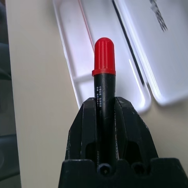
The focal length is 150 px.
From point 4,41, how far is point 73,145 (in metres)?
1.25

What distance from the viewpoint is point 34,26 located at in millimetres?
226

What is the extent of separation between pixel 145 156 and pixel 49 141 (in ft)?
0.46

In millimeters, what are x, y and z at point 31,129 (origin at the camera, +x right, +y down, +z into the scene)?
(-78, 43, 190)

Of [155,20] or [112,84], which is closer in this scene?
[112,84]

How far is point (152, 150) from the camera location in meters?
0.08

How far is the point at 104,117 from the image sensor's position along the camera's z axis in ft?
0.39

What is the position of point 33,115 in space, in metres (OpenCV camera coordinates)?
(-0.077, 0.027, 0.194)

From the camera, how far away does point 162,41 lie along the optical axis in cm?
15.6

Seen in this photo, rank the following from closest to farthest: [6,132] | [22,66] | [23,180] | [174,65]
[174,65] → [23,180] → [22,66] → [6,132]

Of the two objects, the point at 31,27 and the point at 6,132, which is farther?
the point at 6,132

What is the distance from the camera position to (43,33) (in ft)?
0.73

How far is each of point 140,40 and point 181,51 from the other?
2.60 inches

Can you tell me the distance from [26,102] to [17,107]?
0.01 metres

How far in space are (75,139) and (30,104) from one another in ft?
0.44

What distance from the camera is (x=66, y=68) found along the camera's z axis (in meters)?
0.21

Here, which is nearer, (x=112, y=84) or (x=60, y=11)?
(x=112, y=84)

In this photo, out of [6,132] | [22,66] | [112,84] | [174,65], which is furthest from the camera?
[6,132]

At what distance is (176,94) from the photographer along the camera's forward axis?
0.15m

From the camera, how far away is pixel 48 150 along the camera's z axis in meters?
0.18

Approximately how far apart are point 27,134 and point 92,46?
5.52 inches

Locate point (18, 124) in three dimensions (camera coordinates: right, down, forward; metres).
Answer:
(-0.094, 0.038, 0.192)

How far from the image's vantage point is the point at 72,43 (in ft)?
0.70
